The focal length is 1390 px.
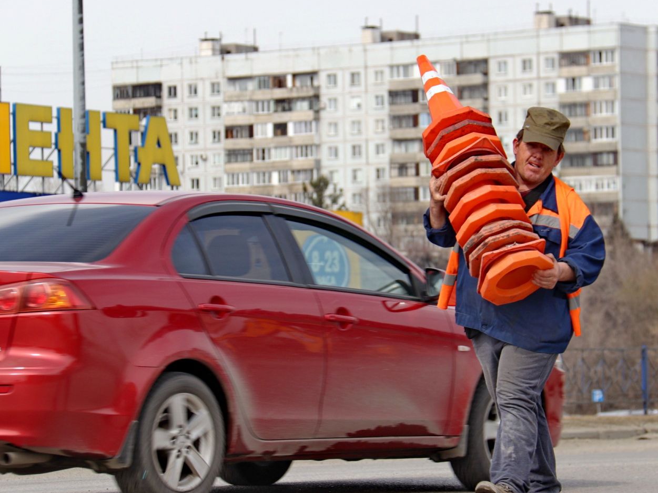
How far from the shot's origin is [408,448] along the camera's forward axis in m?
7.81

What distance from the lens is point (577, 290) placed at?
20.7 feet

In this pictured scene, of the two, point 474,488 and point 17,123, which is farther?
point 17,123

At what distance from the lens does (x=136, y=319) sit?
6226 mm

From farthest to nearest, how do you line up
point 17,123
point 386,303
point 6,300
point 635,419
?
1. point 17,123
2. point 635,419
3. point 386,303
4. point 6,300

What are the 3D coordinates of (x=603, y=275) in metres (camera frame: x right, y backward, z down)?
(15.78, -79.67, 1.68)

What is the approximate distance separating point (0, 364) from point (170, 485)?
3.30 ft

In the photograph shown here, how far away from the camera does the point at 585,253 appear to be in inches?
245

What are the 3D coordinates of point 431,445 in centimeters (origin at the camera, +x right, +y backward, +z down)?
(58, -792, 114)

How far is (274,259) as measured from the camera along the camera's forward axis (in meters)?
7.27

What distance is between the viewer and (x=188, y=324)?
6497 millimetres

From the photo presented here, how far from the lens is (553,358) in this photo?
6256mm

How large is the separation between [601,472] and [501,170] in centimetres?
474

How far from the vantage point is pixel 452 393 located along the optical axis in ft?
26.4

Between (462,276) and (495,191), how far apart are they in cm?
55

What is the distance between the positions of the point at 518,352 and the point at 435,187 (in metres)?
0.83

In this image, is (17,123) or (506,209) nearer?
(506,209)

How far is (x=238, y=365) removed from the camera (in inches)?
266

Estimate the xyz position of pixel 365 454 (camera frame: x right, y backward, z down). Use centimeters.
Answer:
(20, -762, 114)

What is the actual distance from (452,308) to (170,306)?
7.78 feet

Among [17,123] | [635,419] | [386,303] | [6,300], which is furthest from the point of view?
[17,123]

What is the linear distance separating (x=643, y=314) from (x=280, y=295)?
71595 mm

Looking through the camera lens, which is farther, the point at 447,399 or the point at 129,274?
the point at 447,399
